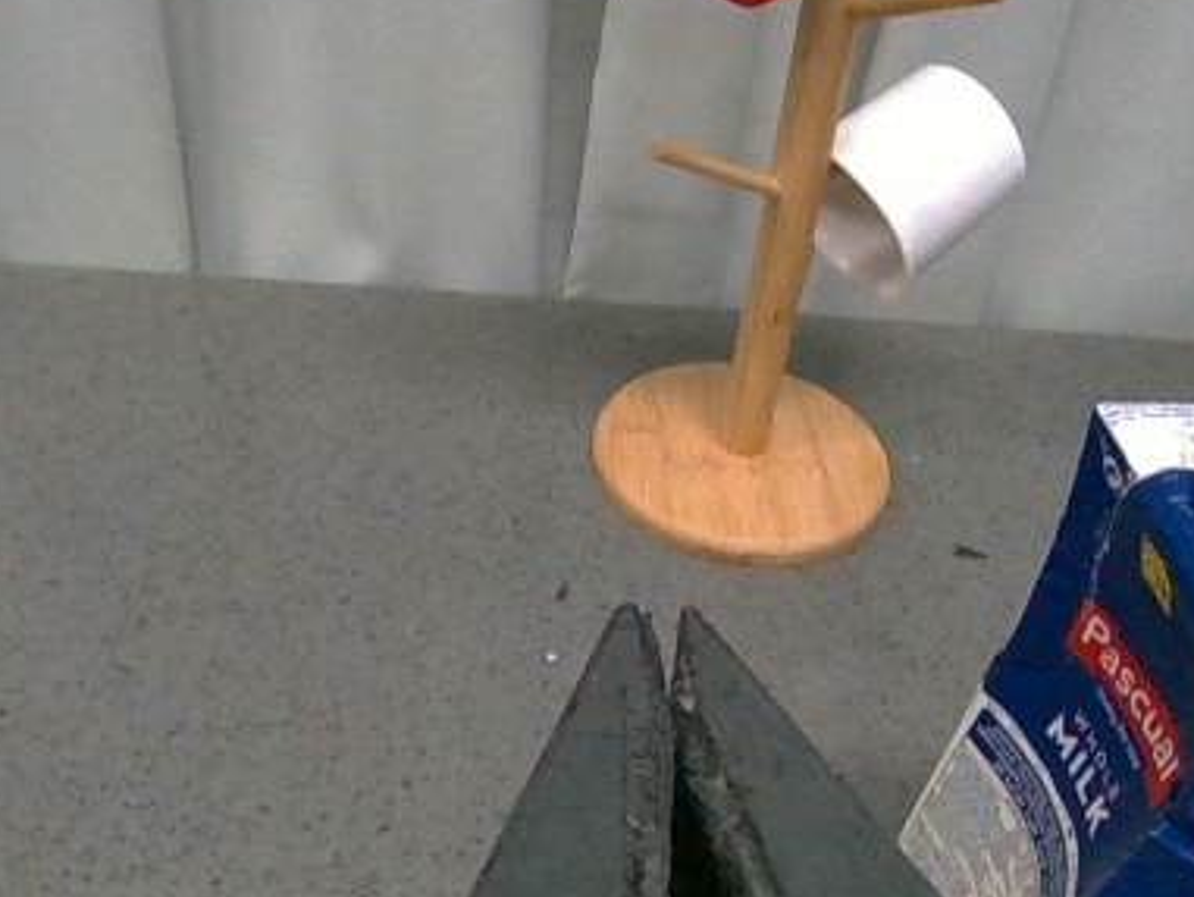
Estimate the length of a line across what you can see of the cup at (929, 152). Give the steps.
Real size ≈ 9.1 cm
Edges: (826, 256), (988, 94)
Size in the image = sqrt((988 - 826)^2 + (256 - 94)^2) = 229 px
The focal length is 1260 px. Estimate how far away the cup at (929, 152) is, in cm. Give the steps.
Depth = focal length * real size / size in the image = 1260 * 9.1 / 229 = 50.1 cm
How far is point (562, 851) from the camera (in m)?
0.071
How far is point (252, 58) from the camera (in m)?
0.606
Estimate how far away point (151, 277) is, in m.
0.660
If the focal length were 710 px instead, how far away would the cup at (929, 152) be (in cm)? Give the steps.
Depth = focal length * real size / size in the image = 710 * 9.1 / 229 = 28.2 cm
